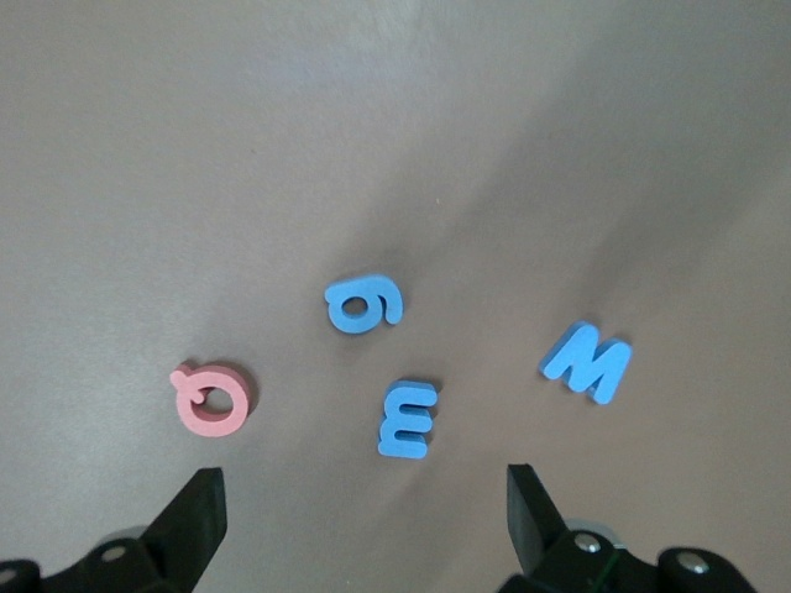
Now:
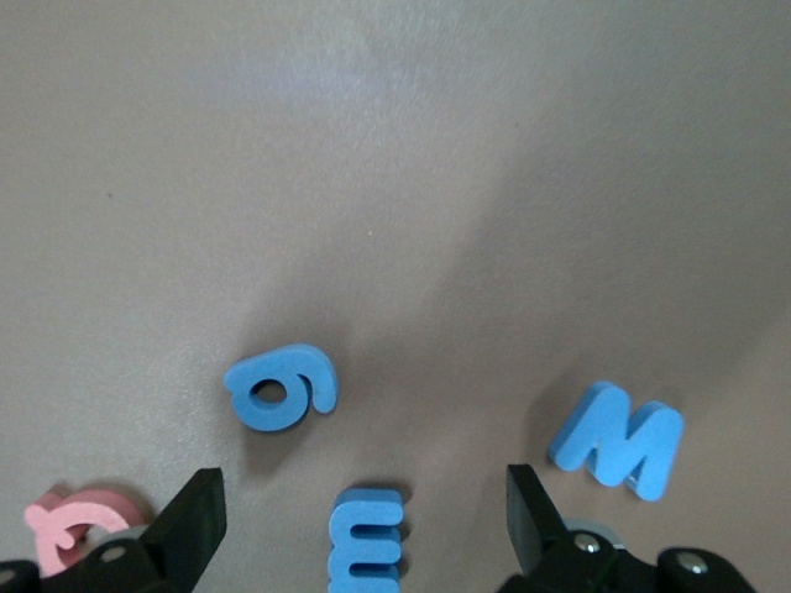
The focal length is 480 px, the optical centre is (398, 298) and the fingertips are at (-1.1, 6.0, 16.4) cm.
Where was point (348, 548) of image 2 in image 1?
[396, 419]
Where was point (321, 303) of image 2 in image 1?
[394, 243]
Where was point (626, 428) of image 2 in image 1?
[593, 354]
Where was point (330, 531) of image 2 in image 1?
[385, 407]
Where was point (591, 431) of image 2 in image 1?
[570, 354]
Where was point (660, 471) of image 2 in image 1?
[611, 384]
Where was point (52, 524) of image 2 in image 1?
[189, 385]
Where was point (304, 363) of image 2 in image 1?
[383, 288]
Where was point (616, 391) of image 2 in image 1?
[589, 328]
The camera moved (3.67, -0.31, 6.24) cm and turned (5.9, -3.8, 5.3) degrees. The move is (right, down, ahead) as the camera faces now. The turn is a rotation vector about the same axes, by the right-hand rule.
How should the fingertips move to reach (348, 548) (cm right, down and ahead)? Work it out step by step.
Match in image 1: (396, 419)
Lens distortion: small
Without the rotation = (396, 419) rotated by (-5.9, 3.8, -5.3) degrees = (442, 472)
Disparity in x = 442 − 348 = 94 px
Pixels from centre = 442 − 398 = 44 px
Depth = (focal length × move right − pixels from centre × move ahead) ÷ disparity = (480 × 3.67 − 44 × 6.24) ÷ 94 = (1761.6 − 274.56) ÷ 94 = 1487.04 ÷ 94 = 15.8 cm
Right of the camera = (x − centre x) × depth ÷ focal length = (348 − 398) × 15.8 ÷ 480 = -1.6 cm
Down from the camera = (y − centre y) × depth ÷ focal length = (548 − 298) × 15.8 ÷ 480 = 8.2 cm
From the fingertips = (right, down, depth) − fingertips = (-1.6, 8.2, 15.8) − (-1.1, 6.0, 16.4) = (-0.5, 2.2, -0.6) cm
Would the fingertips close on that exact spot? no
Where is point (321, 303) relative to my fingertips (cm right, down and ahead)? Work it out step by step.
Match in image 1: (394, 243)
Lens distortion: small
Without the rotation = (394, 243) rotated by (-5.9, 3.8, -5.3) degrees = (423, 292)
Disparity in x = 423 − 321 = 102 px
Pixels from centre = 423 − 398 = 25 px
Depth = (focal length × move right − pixels from centre × move ahead) ÷ disparity = (480 × 3.67 − 25 × 6.24) ÷ 102 = (1761.6 − 156) ÷ 102 = 1605.6 ÷ 102 = 15.7 cm
Right of the camera = (x − centre x) × depth ÷ focal length = (321 − 398) × 15.7 ÷ 480 = -2.5 cm
Down from the camera = (y − centre y) × depth ÷ focal length = (303 − 298) × 15.7 ÷ 480 = 0.2 cm
From the fingertips = (right, down, depth) − fingertips = (-2.5, 0.2, 15.7) − (-1.1, 6.0, 16.4) = (-1.4, -5.8, -0.7) cm
Would the fingertips close on that exact spot? no
